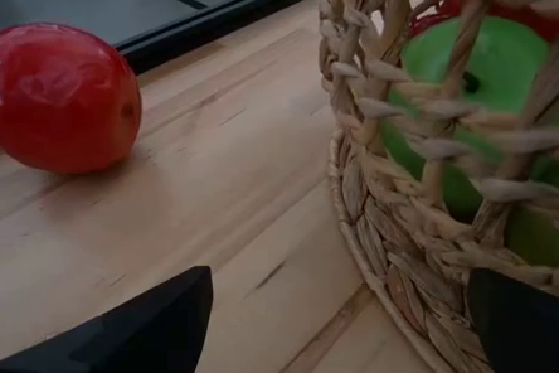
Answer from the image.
How far sideways, vertically and forward or back is the red fruit at 52,83 from the tool tip? Round it. Don't use digits. -> Left thirteen centimetres; up five centimetres; forward eleven centimetres
how much left or right till im lined up with the wicker basket at 413,266
Round it. Don't use digits. -> Right four centimetres
How far ahead of the fingertips is the wicker basket at 413,266, measured along the gripper's pointing direction? Round it. Don't use digits. -> Eight centimetres
